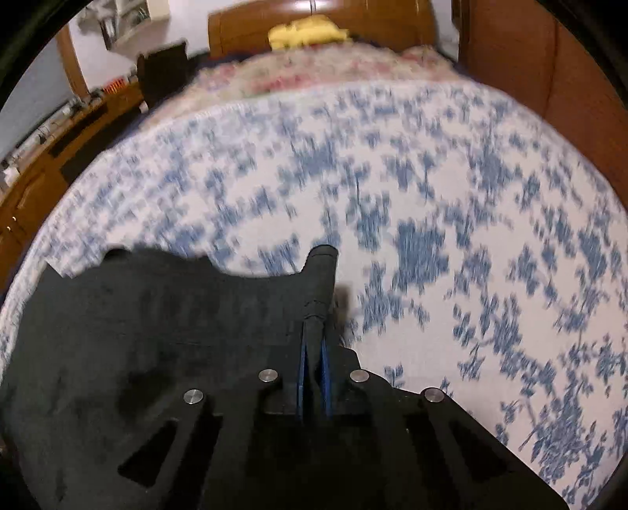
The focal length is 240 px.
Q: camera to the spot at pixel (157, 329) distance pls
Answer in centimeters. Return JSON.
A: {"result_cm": 16.7}
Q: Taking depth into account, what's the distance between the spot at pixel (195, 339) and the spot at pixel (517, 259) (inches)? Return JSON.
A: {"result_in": 11.0}
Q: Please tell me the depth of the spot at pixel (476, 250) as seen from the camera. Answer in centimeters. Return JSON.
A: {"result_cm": 19.6}
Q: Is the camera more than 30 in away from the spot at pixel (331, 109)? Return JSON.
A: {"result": false}
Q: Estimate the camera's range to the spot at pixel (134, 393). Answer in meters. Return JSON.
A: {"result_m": 0.139}
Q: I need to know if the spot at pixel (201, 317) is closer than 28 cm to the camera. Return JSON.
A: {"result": true}
